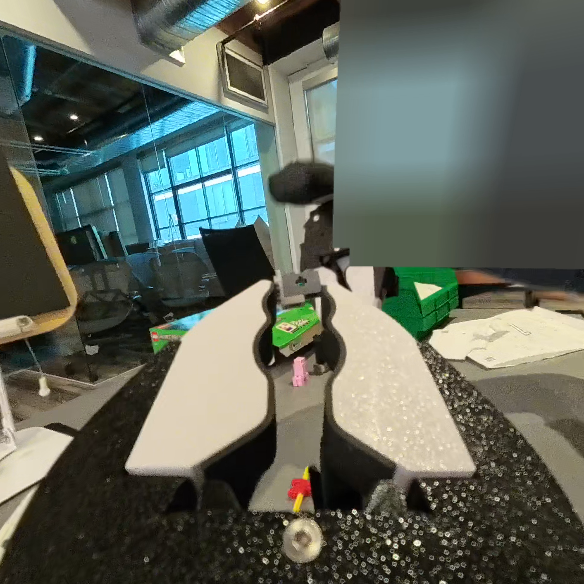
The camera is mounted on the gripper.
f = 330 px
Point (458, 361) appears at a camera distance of 505 millimeters.
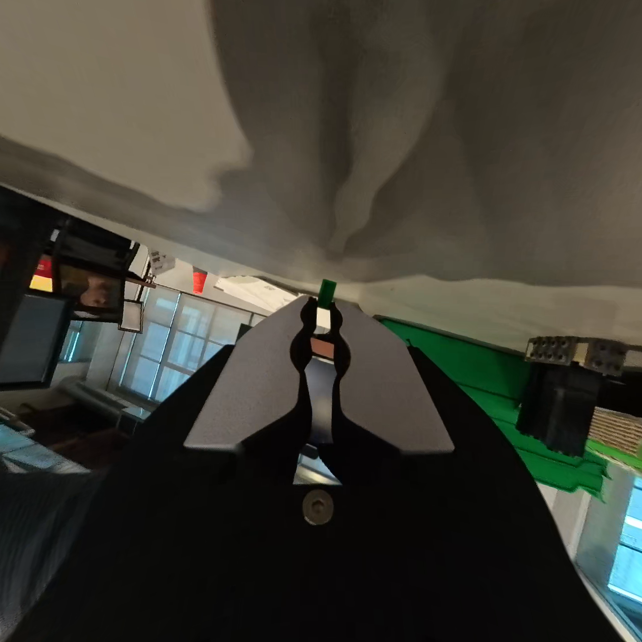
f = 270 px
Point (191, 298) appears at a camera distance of 4730 millimeters.
